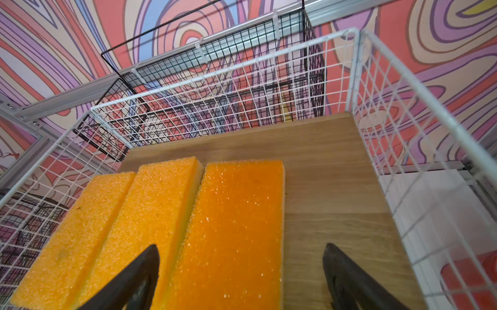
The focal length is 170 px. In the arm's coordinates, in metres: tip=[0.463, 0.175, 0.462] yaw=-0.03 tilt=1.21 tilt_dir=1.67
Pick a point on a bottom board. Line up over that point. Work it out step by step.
Bottom board: at (337, 211)
Going straight down, the gripper lands at: (248, 260)
Gap right in the picture ≈ 0.060 m
Gap up in the picture ≈ 0.029 m
Picture right, in the arm's axes = (cos(yaw), sin(yaw)) = (cos(-0.03), sin(-0.03)) = (1.000, -0.030)
Picture up, in the arm's axes = (-sin(yaw), cos(yaw)) = (0.030, 1.000)
Move = gap right × picture right + gap up × picture up = 0.060 × (1.000, -0.030) + 0.029 × (0.030, 1.000) = (0.061, 0.027) m
Goal = tip + move = (0.463, 0.175) + (0.061, 0.027) = (0.524, 0.202) m
Length of the move = √(0.061² + 0.027²) = 0.067 m
Lined up already (within 0.02 m)? 0.067 ≥ 0.02, so no
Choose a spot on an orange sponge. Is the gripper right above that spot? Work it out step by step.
Orange sponge: at (226, 274)
Going straight down, the gripper lands at: (248, 260)
Gap right in the picture ≈ -0.015 m
Gap up in the picture ≈ -0.006 m
Picture right, in the arm's axes = (cos(yaw), sin(yaw)) = (cos(-0.03), sin(-0.03)) = (1.000, -0.030)
Picture up, in the arm's axes = (-sin(yaw), cos(yaw)) = (0.030, 1.000)
Move = gap right × picture right + gap up × picture up = -0.015 × (1.000, -0.030) + (-0.006) × (0.030, 1.000) = (-0.015, -0.006) m
Goal = tip + move = (0.463, 0.175) + (-0.015, -0.006) = (0.448, 0.169) m
Length of the move = √((-0.015)² + (-0.006)²) = 0.016 m
Lined up (within 0.02 m)? 0.016 < 0.02, so yes
